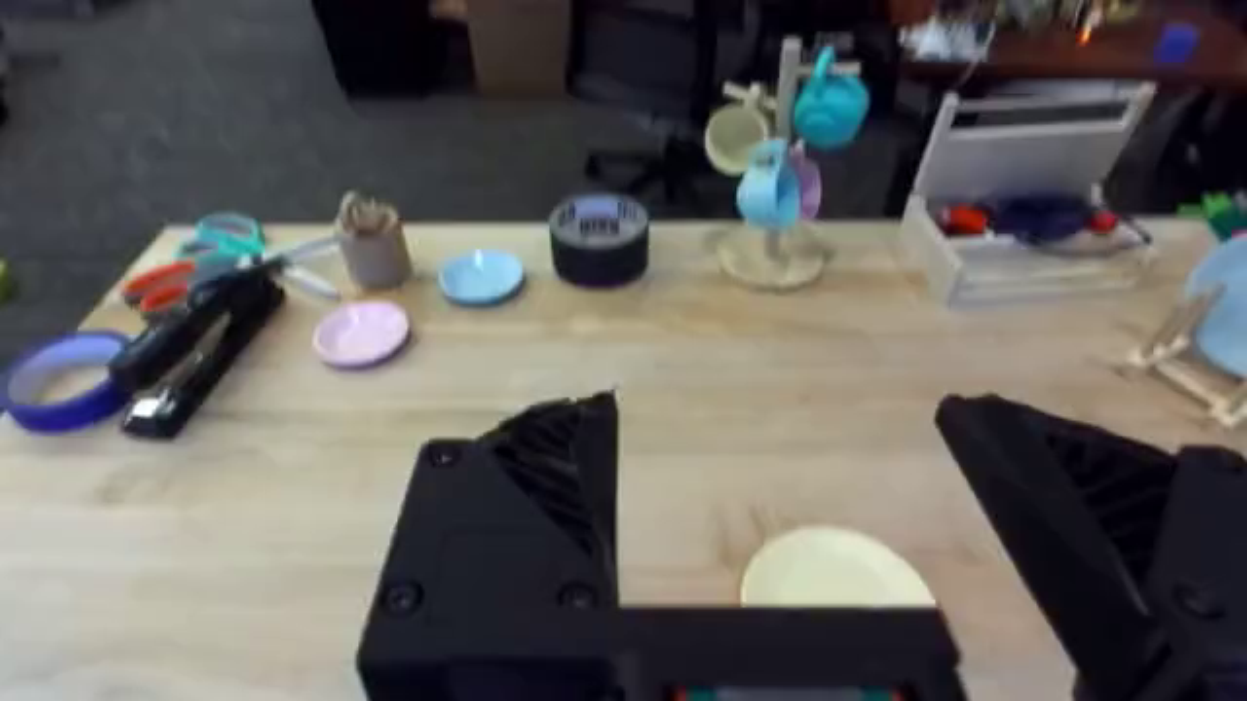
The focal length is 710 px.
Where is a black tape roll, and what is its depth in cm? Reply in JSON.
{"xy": [599, 222], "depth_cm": 67.7}
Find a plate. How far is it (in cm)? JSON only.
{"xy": [361, 333], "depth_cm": 61.6}
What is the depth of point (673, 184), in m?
2.32
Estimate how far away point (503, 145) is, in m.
2.81
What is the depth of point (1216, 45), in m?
1.37
